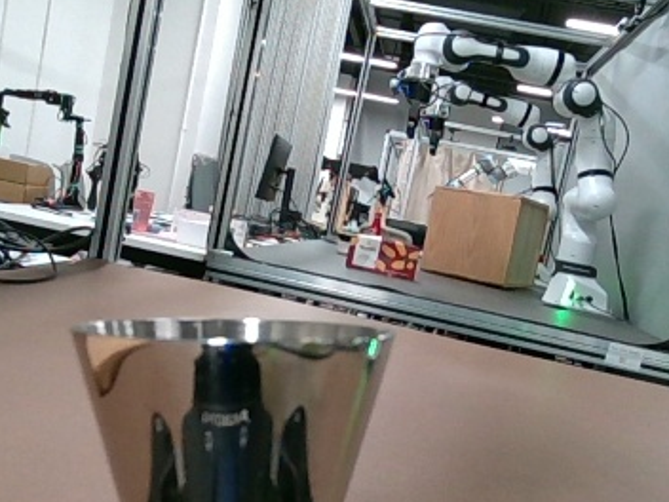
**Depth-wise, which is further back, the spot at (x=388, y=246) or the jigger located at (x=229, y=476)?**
the spot at (x=388, y=246)

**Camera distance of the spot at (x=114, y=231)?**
1.215m

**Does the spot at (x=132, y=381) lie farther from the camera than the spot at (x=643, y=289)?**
no

